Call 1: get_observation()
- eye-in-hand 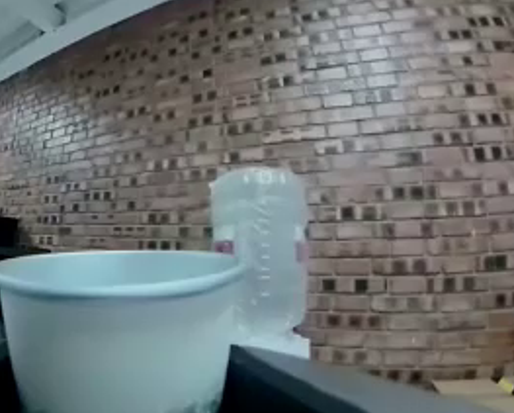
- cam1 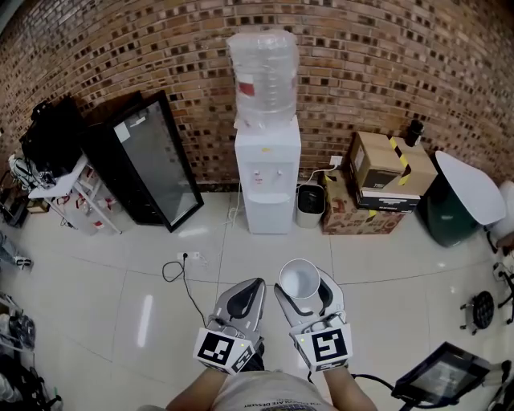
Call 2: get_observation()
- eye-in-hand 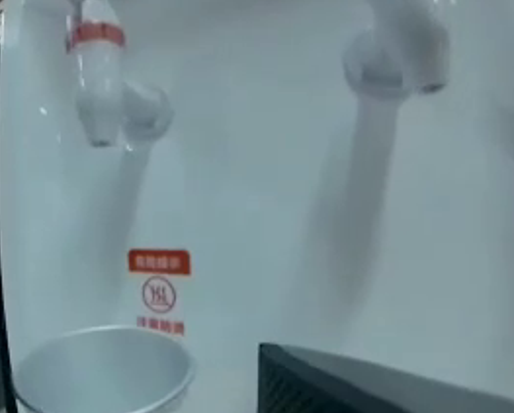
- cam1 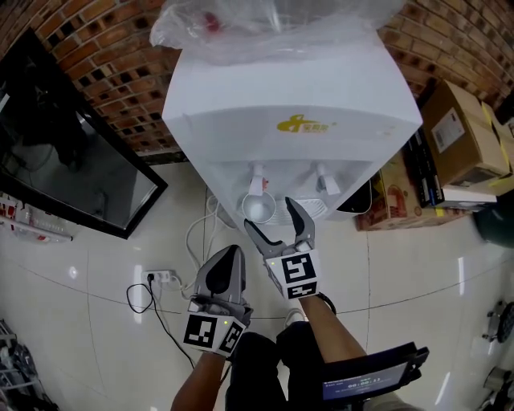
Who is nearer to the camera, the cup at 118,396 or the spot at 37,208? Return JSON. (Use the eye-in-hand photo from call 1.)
{"value": "cup at 118,396"}
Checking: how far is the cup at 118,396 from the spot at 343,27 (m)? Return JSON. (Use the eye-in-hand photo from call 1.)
{"value_m": 1.4}
